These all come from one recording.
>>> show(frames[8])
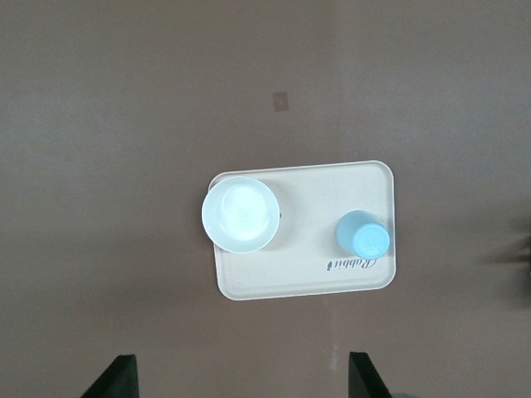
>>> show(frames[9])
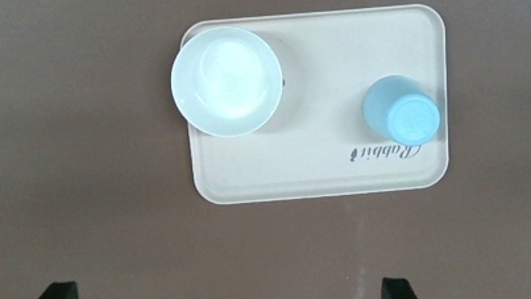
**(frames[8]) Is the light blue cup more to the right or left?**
right

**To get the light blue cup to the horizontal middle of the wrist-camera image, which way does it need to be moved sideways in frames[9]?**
left

